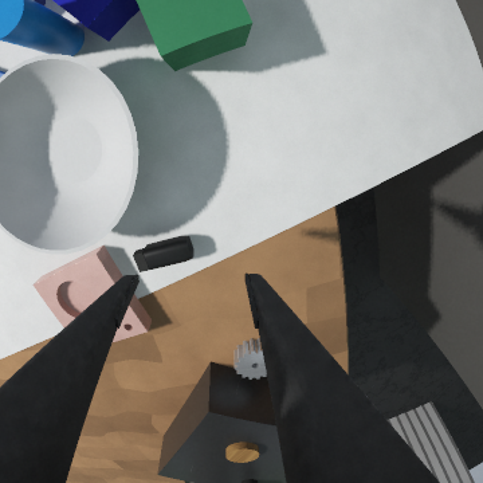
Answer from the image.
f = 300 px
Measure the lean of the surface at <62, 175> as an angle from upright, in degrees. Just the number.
89
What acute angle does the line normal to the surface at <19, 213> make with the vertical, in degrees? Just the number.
64
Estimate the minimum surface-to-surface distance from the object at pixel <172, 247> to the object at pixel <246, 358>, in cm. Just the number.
10.1
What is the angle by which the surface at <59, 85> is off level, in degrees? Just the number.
51
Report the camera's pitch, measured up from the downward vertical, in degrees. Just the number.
23
